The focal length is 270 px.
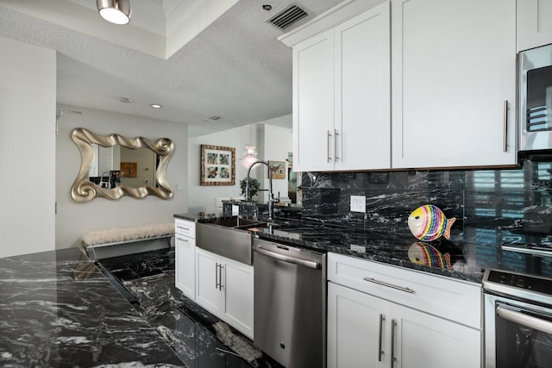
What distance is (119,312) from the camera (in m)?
0.74

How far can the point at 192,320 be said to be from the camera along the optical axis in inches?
96.0

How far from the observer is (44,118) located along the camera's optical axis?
2.20 m

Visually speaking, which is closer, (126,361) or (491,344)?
(126,361)

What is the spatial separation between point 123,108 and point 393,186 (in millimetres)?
4126

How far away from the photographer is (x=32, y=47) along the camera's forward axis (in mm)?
2180

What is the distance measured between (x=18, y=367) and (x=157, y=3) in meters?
2.63

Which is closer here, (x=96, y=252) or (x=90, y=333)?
(x=90, y=333)

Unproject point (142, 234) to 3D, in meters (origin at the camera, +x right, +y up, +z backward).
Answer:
(-2.17, -0.83, -4.38)

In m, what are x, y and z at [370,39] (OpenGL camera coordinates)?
(0.61, 0.93, -1.72)

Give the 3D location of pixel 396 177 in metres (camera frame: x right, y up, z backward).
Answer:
(0.87, 0.05, -1.94)

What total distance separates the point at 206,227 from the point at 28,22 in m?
1.98

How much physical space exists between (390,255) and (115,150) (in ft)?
15.3

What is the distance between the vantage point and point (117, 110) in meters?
4.38

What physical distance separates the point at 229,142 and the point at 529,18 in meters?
6.75

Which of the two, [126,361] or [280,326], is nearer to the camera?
[126,361]

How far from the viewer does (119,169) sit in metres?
4.59

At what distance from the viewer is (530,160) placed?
1447 millimetres

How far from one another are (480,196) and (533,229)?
0.28 meters

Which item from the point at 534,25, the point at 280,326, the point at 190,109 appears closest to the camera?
the point at 534,25

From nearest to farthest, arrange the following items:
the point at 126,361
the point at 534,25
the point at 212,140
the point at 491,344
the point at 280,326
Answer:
the point at 126,361 → the point at 491,344 → the point at 534,25 → the point at 280,326 → the point at 212,140

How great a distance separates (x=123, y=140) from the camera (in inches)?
180

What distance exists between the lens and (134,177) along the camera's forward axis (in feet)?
15.6
